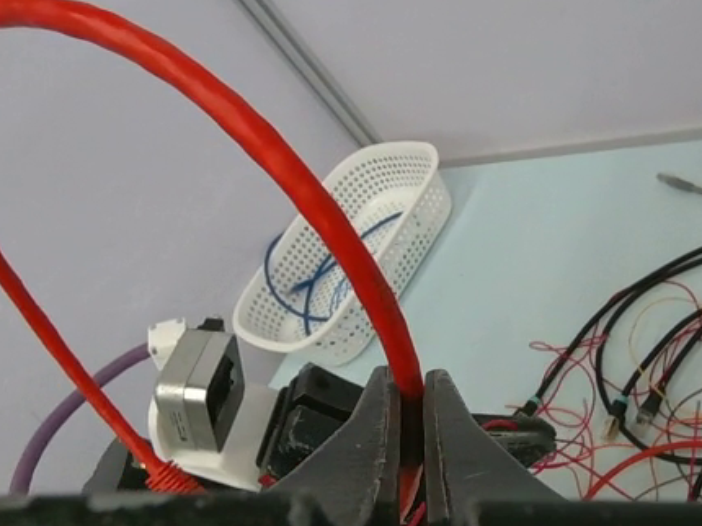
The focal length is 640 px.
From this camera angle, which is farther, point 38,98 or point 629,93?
point 38,98

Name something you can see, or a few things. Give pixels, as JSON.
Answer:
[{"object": "red cable", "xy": [5, 10]}]

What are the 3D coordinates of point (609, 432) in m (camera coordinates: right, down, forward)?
(0.226, 0.148, 0.529)

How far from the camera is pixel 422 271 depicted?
86.1cm

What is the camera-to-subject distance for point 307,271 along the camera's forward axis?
39.28 inches

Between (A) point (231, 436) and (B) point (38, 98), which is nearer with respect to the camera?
(A) point (231, 436)

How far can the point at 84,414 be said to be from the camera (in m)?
0.81

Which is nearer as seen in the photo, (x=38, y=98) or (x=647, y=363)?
(x=647, y=363)

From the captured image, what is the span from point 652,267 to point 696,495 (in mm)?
247

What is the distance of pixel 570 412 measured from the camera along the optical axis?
0.58 m

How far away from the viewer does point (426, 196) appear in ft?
2.78

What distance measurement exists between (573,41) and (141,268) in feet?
1.97

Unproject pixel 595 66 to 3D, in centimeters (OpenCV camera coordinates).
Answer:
(28.2, -22.7, 72.6)

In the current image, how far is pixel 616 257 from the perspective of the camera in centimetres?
66.1

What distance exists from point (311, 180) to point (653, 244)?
2.048ft

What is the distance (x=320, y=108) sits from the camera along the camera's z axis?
103.4cm

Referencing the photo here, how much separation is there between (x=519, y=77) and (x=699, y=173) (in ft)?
0.84

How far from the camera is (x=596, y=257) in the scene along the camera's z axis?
678 millimetres
